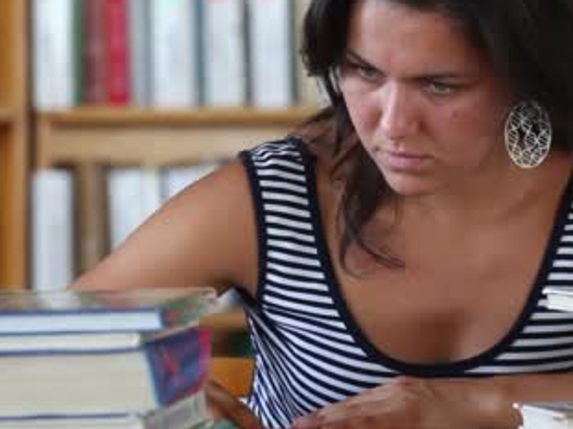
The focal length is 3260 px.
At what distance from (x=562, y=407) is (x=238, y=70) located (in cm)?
393

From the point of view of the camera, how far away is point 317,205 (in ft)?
11.6

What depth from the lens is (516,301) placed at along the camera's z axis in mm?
3438

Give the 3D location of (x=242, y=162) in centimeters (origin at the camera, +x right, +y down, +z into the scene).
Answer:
(-5, -6, 357)

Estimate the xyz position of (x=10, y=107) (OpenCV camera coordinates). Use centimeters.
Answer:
(-53, -20, 623)

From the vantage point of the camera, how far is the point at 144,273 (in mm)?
3356

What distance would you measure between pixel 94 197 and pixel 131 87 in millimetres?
226

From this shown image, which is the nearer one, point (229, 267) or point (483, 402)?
point (483, 402)

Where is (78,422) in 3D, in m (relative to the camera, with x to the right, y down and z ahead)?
(-0.13, 0.13, 2.02)

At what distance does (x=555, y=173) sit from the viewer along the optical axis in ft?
11.7

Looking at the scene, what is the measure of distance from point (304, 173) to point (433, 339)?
0.27 m

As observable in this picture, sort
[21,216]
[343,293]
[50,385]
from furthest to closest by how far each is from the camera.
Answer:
[21,216] → [343,293] → [50,385]

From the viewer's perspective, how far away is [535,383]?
3015 mm

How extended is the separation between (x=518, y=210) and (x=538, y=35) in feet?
1.38

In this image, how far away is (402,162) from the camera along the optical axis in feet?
9.98

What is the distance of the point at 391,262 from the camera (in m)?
3.47

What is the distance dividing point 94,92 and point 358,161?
2801mm

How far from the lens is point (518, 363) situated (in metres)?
3.38

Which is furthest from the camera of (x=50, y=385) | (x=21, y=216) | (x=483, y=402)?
(x=21, y=216)

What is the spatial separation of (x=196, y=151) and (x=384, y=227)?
3208 mm

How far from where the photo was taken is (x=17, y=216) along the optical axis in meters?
6.26

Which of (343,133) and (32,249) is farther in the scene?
(32,249)

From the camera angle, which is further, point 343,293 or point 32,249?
point 32,249
